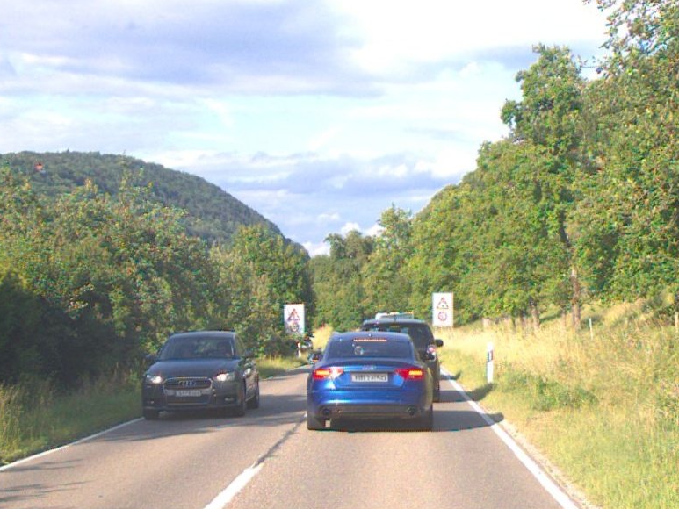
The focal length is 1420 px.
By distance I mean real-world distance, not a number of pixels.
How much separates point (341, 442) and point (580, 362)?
45.1 ft

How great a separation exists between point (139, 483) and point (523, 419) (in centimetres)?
960

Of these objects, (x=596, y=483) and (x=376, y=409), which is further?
(x=376, y=409)

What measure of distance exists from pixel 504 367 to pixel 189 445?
17.7 meters

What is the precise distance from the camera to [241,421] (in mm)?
22892

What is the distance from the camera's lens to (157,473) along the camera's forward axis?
48.9 ft

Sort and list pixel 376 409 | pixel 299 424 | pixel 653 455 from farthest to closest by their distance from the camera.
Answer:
pixel 299 424
pixel 376 409
pixel 653 455

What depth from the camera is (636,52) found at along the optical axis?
13.6 metres

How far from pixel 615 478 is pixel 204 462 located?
17.0 feet

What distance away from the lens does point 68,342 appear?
37.5 meters

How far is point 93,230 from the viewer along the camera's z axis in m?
47.6

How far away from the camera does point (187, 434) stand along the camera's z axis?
20482 mm

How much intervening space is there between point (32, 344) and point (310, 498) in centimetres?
2439

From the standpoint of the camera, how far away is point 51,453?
18.3 meters

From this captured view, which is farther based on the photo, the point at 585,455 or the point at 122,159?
the point at 122,159

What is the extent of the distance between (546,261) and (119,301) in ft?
57.9

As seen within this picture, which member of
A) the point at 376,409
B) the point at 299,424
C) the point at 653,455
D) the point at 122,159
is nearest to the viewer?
the point at 653,455

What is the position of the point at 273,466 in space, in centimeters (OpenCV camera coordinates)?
(-70, 217, 1527)

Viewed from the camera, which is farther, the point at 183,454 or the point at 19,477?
the point at 183,454

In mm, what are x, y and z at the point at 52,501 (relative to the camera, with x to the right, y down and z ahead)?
(-2528, 2083, 12707)

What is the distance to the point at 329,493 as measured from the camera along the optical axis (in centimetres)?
1288

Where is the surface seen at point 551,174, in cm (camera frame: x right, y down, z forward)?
(718, -261, 4789)

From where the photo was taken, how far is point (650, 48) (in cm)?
1521
